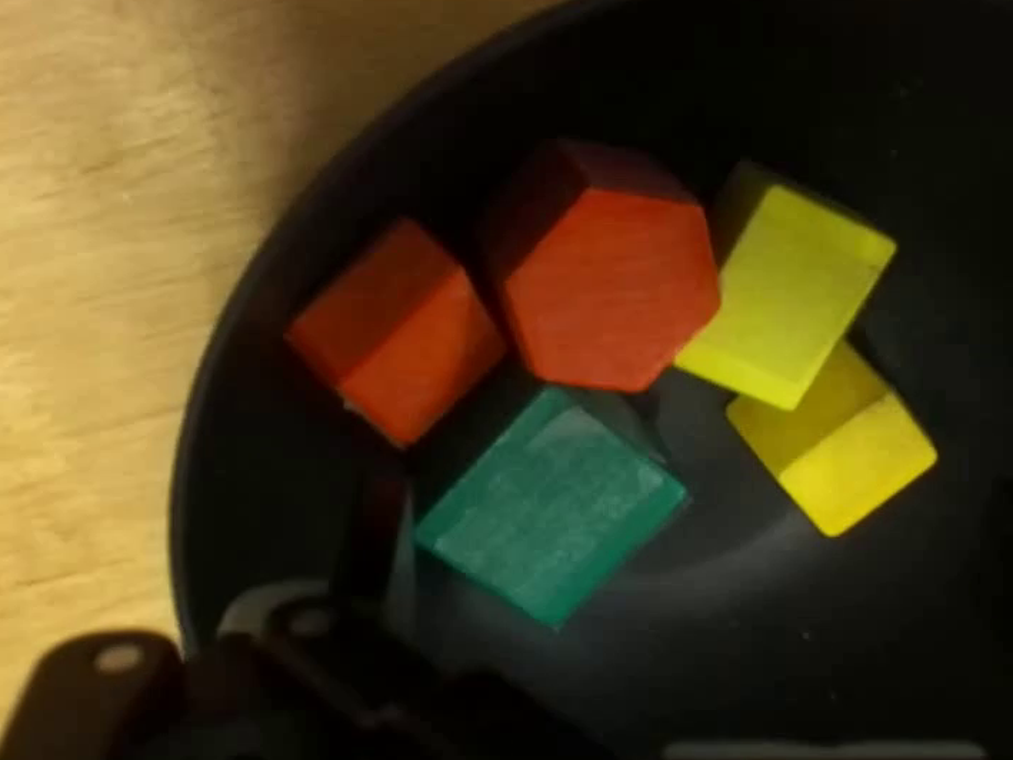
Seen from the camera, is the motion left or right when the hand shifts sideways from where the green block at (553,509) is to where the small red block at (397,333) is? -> left
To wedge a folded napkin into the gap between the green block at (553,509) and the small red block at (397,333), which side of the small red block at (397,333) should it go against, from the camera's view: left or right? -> right
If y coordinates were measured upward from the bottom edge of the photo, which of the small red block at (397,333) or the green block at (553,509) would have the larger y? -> the small red block
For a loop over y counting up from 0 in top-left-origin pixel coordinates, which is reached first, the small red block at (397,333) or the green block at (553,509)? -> the small red block
